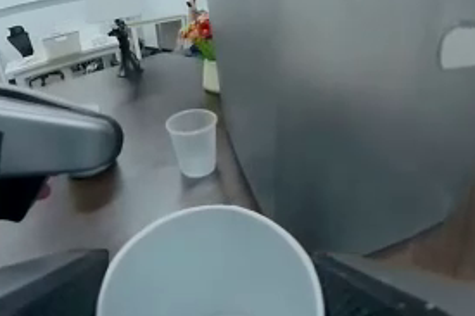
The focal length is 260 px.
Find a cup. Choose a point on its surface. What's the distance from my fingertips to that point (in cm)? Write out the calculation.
Where the fingertips would meet: pixel (192, 249), depth ≈ 10.7 cm
Cup: pixel (204, 154), depth ≈ 33.6 cm
Ahead = object depth - fingertip depth = 33.6 - 10.7 = 22.9 cm
Right of the fingertips ≈ 0.2 cm
Down from the fingertips ≈ -1.7 cm
Total distance = √(ahead² + right² + down²) = √(22.9² + 0.2² + (-1.7)²) = 23.0 cm
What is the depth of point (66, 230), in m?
0.280
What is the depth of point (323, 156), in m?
0.147
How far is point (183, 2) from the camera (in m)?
3.967
